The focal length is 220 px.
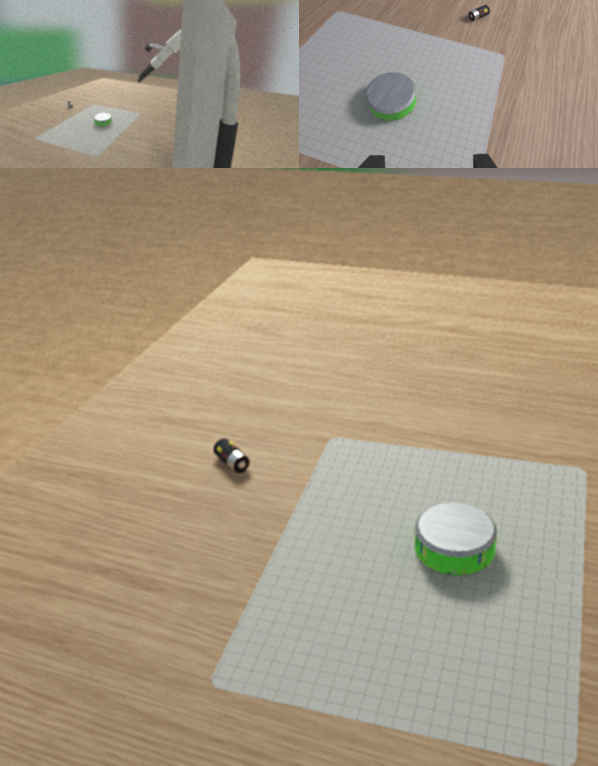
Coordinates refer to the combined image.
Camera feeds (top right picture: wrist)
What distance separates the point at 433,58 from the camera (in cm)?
47.4

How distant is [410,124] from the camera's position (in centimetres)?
38.4

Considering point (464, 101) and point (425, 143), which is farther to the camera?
point (464, 101)

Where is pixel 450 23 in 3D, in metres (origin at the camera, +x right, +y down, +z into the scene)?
(0.004, -0.148, 0.545)

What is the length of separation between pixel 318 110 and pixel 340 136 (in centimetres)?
6.9

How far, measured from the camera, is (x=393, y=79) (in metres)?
0.393

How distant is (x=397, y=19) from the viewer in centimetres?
54.0

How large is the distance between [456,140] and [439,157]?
0.138 feet

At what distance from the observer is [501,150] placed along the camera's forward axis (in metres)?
0.369

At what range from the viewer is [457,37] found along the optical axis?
518 mm

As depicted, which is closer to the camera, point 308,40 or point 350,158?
point 350,158

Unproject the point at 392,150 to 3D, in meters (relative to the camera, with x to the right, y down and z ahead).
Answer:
(-0.090, 0.106, 0.357)

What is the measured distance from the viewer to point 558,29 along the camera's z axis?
1.847ft

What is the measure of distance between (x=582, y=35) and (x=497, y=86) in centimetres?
29.3

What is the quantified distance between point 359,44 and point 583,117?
475mm

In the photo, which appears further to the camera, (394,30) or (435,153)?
(394,30)

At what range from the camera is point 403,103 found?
1.203ft
